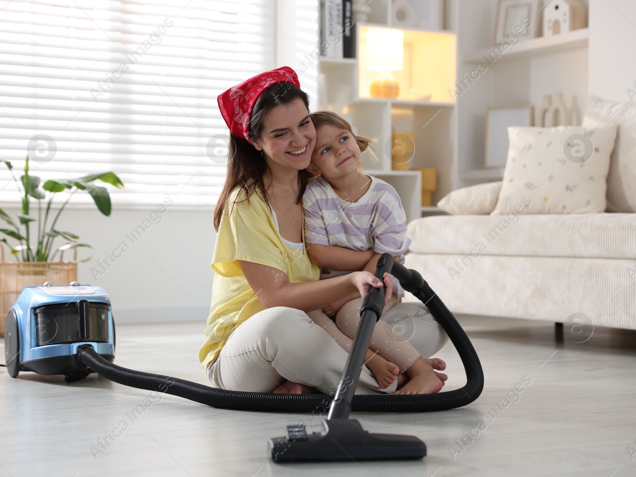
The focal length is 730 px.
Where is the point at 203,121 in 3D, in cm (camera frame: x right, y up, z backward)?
(-58, 60, -372)

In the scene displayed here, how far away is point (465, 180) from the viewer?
12.8ft

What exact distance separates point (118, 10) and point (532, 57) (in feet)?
6.92

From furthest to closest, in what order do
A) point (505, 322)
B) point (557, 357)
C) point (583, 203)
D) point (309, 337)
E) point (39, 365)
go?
point (505, 322)
point (583, 203)
point (557, 357)
point (39, 365)
point (309, 337)

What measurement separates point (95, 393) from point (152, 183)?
205cm

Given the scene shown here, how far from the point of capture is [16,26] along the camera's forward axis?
3.29 m

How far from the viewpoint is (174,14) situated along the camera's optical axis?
363 centimetres

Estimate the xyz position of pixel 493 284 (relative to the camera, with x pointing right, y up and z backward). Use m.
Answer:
(0.63, -0.17, -2.61)

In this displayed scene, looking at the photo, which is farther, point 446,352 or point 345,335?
point 446,352

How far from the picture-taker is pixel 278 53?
152 inches

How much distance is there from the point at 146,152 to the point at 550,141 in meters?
1.90

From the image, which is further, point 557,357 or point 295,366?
point 557,357

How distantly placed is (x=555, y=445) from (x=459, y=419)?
225 mm

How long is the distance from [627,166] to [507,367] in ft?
3.54

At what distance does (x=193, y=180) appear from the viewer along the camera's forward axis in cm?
368

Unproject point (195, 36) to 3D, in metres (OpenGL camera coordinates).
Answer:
(-0.62, 1.02, -3.67)

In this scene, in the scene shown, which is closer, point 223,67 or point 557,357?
point 557,357

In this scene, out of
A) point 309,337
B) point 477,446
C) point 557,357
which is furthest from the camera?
point 557,357

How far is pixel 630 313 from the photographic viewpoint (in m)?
2.19

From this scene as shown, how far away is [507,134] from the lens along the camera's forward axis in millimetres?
3760

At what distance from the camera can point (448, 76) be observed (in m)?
3.75

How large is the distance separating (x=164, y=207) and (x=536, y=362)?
2.05 m

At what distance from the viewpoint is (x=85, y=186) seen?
115 inches
